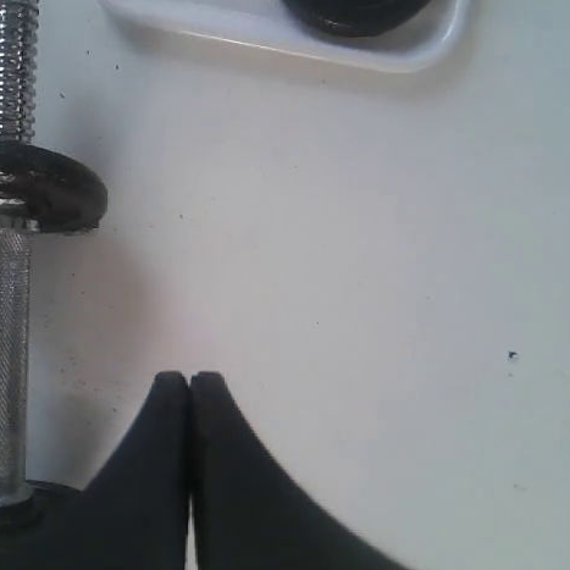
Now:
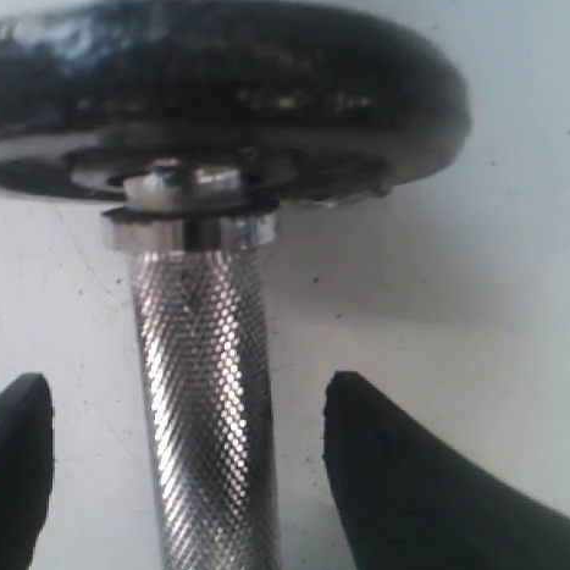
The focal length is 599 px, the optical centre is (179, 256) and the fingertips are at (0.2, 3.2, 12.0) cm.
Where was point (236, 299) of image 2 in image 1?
[16, 252]
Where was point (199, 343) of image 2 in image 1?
[0, 270]
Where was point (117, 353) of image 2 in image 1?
out of view
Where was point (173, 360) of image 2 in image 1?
out of view
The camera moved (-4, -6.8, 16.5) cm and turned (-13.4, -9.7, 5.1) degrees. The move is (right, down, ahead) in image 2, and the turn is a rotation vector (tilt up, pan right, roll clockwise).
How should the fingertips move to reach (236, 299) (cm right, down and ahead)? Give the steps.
Same point in image 1: (16, 252)
Lens distortion: small
Corrected for the turn = (16, 252) rotated by (13.4, 9.7, -5.1) degrees = (113, 121)
Parallax in y = 121 - 299 = -178 px
Pixels from centre = 121 - 256 = -135 px
Depth = (focal length * move down - pixels from centre * move ahead) / parallax = (599 * (-6.8) - (-135) * 16.5) / (-178) = (-4073.2 - (-2227.5)) / (-178) = -1845.7 / (-178) = 10.4 cm
Right of the camera = (x - centre x) * depth / focal length = (236 - 179) * 10.4 / 599 = 1.0 cm
Down from the camera = (y - centre y) * depth / focal length = (299 - 256) * 10.4 / 599 = 0.7 cm
From the fingertips = (right, down, depth) - fingertips = (1.0, 0.7, 10.4) - (0.2, 3.2, 12.0) = (0.8, -2.5, -1.6) cm
Is that point where the fingertips would close? no
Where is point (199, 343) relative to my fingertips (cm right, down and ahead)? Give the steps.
Same point in image 1: (0, 270)
Lens distortion: small
Corrected for the turn = (0, 270) rotated by (13.4, 9.7, -5.1) degrees = (100, 141)
Parallax in y = 141 - 343 = -202 px
Pixels from centre = 141 - 256 = -115 px
Depth = (focal length * move down - pixels from centre * move ahead) / parallax = (599 * (-6.8) - (-115) * 16.5) / (-202) = (-4073.2 - (-1897.5)) / (-202) = -2175.7 / (-202) = 10.8 cm
Right of the camera = (x - centre x) * depth / focal length = (199 - 179) * 10.8 / 599 = 0.4 cm
Down from the camera = (y - centre y) * depth / focal length = (343 - 256) * 10.8 / 599 = 1.6 cm
From the fingertips = (right, down, depth) - fingertips = (0.4, 1.6, 10.8) - (0.2, 3.2, 12.0) = (0.2, -1.6, -1.2) cm
Is that point where the fingertips would close? no
